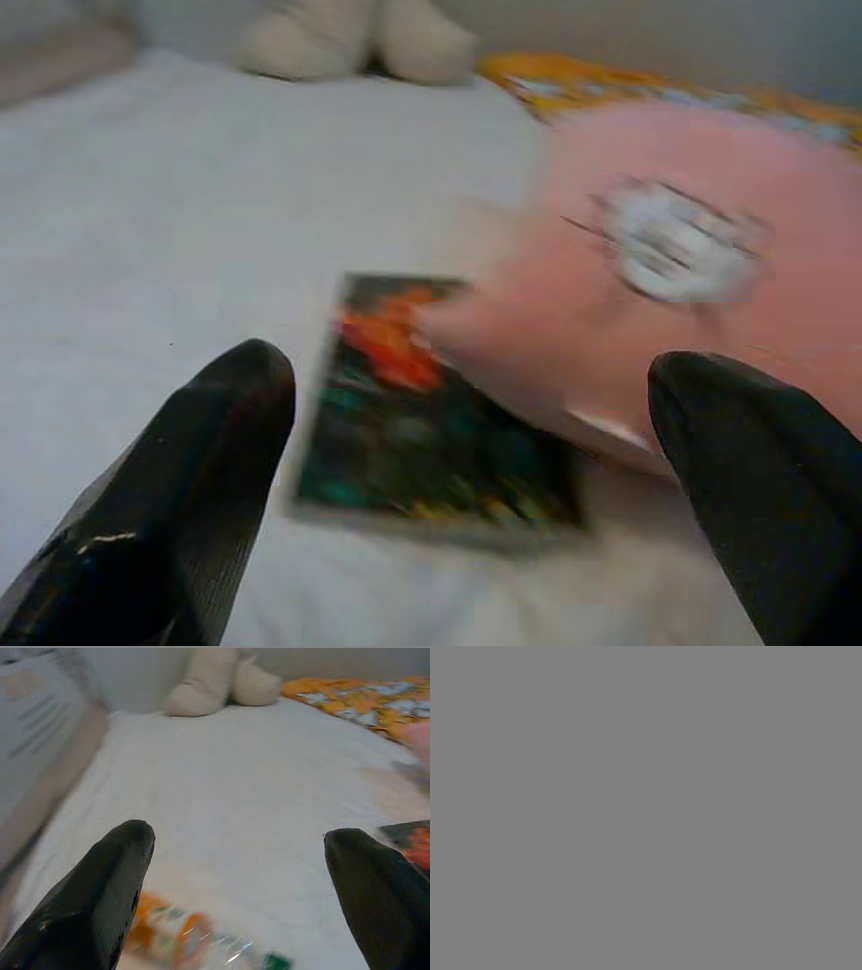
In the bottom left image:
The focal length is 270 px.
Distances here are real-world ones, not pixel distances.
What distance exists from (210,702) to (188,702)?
3.04 inches

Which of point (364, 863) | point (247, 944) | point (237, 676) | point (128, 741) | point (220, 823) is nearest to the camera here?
point (364, 863)

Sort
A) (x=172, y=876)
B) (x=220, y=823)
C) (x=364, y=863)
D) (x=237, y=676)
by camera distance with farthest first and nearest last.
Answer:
(x=237, y=676), (x=220, y=823), (x=172, y=876), (x=364, y=863)

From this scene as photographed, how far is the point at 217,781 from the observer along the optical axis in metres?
0.567

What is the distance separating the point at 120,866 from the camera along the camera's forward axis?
71 mm

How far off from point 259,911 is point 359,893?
25.1cm

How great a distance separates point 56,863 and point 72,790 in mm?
212

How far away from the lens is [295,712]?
35.86 inches

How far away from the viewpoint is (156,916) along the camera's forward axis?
26.4 centimetres

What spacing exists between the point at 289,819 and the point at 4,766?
0.449 meters

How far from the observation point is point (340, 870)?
92 mm

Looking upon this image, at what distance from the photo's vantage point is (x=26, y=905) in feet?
1.070

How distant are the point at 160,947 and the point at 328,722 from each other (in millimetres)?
811

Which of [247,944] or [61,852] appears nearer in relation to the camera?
[247,944]

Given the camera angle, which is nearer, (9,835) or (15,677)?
(9,835)

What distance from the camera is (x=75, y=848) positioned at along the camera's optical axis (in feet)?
1.346

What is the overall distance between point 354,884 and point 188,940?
8.31 inches

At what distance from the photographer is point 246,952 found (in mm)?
273

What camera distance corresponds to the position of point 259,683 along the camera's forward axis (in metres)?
0.966

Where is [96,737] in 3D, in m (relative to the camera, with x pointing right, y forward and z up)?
(-0.354, 0.801, 0.216)

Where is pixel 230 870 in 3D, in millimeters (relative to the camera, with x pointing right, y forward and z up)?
(18, 365, -82)

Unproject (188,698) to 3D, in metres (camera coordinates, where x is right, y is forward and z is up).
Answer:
(-0.094, 0.914, 0.375)

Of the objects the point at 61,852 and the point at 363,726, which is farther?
the point at 363,726
